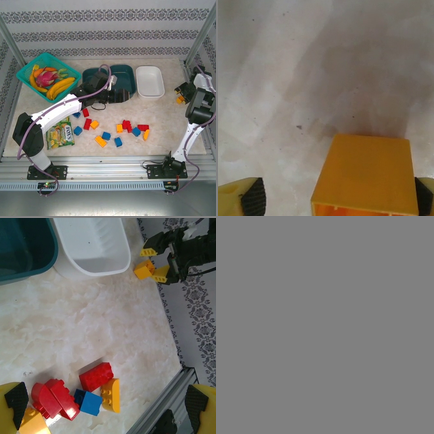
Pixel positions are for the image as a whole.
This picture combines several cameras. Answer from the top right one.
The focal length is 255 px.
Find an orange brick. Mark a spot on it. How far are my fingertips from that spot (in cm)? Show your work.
Where the fingertips would meet: at (338, 189), depth ≈ 9.3 cm
Orange brick: at (366, 182), depth ≈ 8.5 cm
Ahead = object depth − fingertip depth = 8.5 − 9.3 = -0.8 cm
Right of the fingertips ≈ 0.9 cm
Down from the fingertips ≈ -0.6 cm
Total distance = √(ahead² + right² + down²) = √((-0.8)² + 0.9² + (-0.6)²) = 1.3 cm
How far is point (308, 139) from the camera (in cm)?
12.1
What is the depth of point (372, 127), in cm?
11.2
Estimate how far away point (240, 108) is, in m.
0.121
